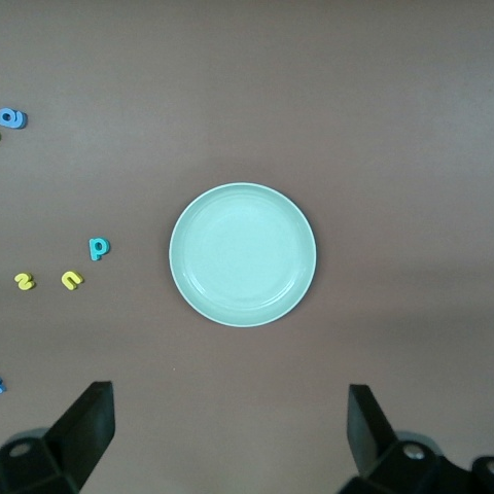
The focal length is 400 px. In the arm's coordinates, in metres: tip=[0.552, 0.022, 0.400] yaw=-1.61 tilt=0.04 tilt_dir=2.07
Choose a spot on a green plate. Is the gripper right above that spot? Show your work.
Green plate: pixel (243, 255)
Where the gripper would land: (260, 252)
Error right in the image ≈ -0.023 m
Error up in the image ≈ -0.004 m
Image right, in the arm's axes = (cos(yaw), sin(yaw)) = (cos(-1.61), sin(-1.61)) = (-0.039, -0.999)
Image up, in the arm's axes = (-sin(yaw), cos(yaw)) = (0.999, -0.039)
Move = error right × image right + error up × image up = -0.023 × (-0.039, -0.999) + (-0.004) × (0.999, -0.039) = (-0.003, 0.023) m
Goal = tip + move = (0.552, 0.022) + (-0.003, 0.023) = (0.549, 0.045) m
Distance to move = √((-0.003)² + 0.023²) = 0.023 m
Lined up (within 0.02 m)? 0.023 ≥ 0.02, so no
